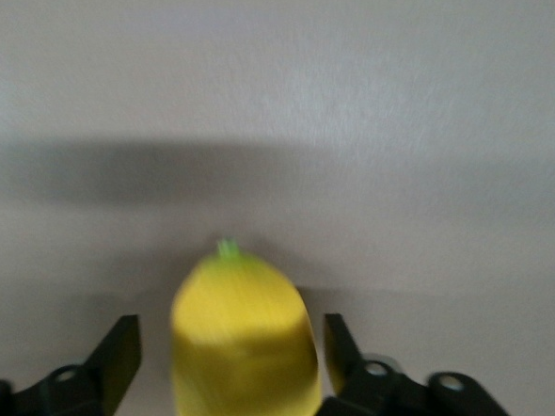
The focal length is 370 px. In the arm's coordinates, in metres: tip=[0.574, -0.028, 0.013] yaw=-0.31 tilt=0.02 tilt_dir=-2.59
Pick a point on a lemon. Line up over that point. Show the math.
Lemon: at (243, 340)
Going straight down, the gripper lands at: (232, 324)
Offset right in the picture: about 0.007 m
Offset up in the picture: about 0.014 m (as if seen from straight overhead; perspective puts the point's pixel below the landing spot)
Picture right, in the arm's axes = (cos(yaw), sin(yaw)) = (cos(-0.31), sin(-0.31)) = (0.952, -0.305)
Picture up, in the arm's axes = (-sin(yaw), cos(yaw)) = (0.305, 0.952)
Move = offset right * picture right + offset up * picture up = 0.007 * (0.952, -0.305) + 0.014 * (0.305, 0.952) = (0.011, 0.011) m
Target = tip + move = (0.574, -0.028) + (0.011, 0.011) = (0.585, -0.017) m
Length of the move = sqrt(0.011^2 + 0.011^2) = 0.016 m
Lined up before the move (within 0.02 m)? 0.016 < 0.02, so yes
